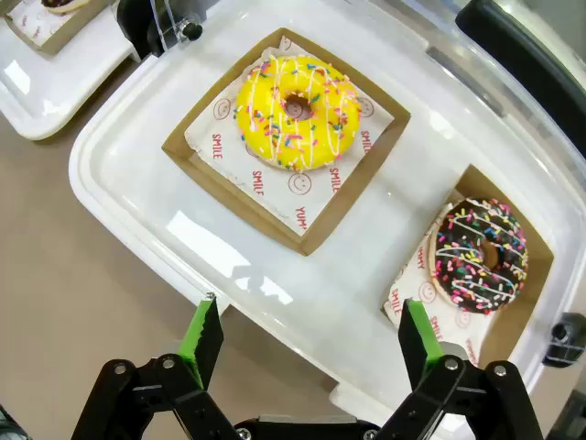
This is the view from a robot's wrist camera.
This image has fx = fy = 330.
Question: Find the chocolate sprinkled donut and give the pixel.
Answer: [481, 255]

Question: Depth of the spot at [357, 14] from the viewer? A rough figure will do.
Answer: About 28cm from the camera.

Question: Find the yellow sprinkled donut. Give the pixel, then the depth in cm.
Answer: [298, 112], 24cm

